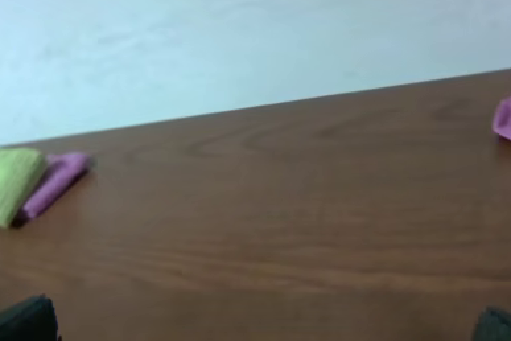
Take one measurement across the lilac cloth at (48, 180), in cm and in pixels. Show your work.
True size ≈ 11.3 cm
Edges: (23, 206), (77, 152)
Size in pixels = sqrt((77 - 23)^2 + (206 - 152)^2) = 76 px
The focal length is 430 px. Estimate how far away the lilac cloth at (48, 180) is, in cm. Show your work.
Depth = focal length * true size / size in pixels = 430 * 11.3 / 76 = 63.9 cm
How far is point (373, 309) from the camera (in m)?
0.315
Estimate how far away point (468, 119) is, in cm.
46.9
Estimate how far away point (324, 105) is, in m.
0.601
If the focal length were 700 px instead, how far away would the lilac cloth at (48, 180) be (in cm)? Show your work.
Depth = focal length * true size / size in pixels = 700 * 11.3 / 76 = 104.1 cm
